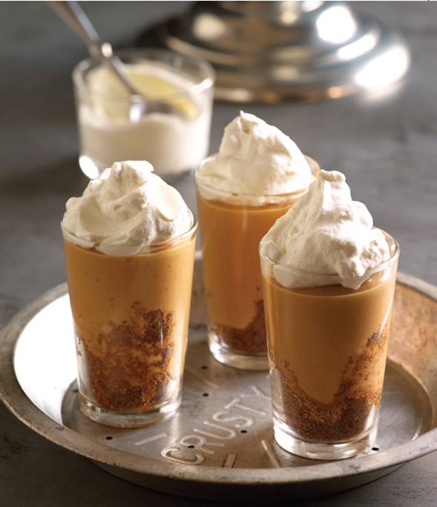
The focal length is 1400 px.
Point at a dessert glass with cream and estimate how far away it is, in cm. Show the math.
Pixel: (326, 320)
Edges: (326, 458), (328, 173)
Size in the image = sqrt((328 - 326)**2 + (458 - 173)**2) = 285 px
Real size ~ 12.0 cm
Distance from the camera = focal length * real size / size in the image = 1400 * 12.0 / 285 = 58.9 cm
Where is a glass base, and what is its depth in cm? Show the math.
Pixel: (322, 447)
Edges: (276, 442), (371, 446)
Size in the image = sqrt((371 - 276)**2 + (446 - 442)**2) = 95 px
Real size ~ 4.2 cm
Distance from the camera = focal length * real size / size in the image = 1400 * 4.2 / 95 = 61.9 cm
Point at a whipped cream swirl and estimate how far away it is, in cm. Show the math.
Pixel: (325, 239)
Edges: (263, 252), (377, 229)
Size in the image = sqrt((377 - 263)**2 + (252 - 229)**2) = 116 px
Real size ~ 4.8 cm
Distance from the camera = focal length * real size / size in the image = 1400 * 4.8 / 116 = 57.9 cm
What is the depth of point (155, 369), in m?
0.638
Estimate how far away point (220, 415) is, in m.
0.653
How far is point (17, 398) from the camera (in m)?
0.607
